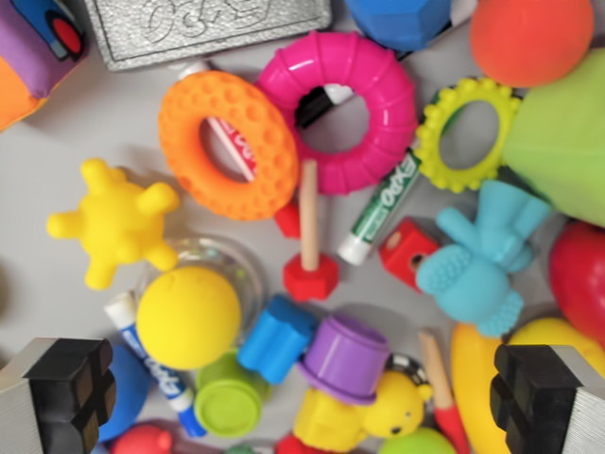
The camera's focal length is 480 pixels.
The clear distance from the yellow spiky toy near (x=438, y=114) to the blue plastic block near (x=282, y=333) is 11.8 cm.
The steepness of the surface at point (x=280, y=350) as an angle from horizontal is 12°.
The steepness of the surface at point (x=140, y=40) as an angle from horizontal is 4°.
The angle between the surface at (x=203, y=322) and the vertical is 54°.
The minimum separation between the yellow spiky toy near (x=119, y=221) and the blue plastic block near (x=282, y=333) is 6.3 cm.
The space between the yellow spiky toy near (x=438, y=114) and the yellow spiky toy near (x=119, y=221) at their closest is 14.0 cm.
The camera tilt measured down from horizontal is 72°.
